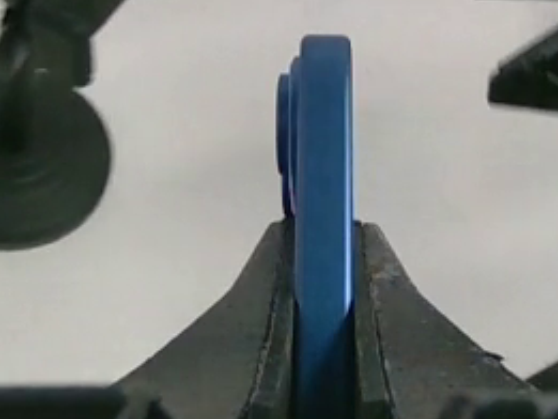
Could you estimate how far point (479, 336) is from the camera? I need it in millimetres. 530 millimetres
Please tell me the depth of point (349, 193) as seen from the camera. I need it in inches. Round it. 5 inches
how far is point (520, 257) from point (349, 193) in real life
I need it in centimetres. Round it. 47 centimetres
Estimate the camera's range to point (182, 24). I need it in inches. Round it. 22 inches
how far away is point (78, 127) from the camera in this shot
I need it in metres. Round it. 0.49 metres
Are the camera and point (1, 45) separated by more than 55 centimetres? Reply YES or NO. NO
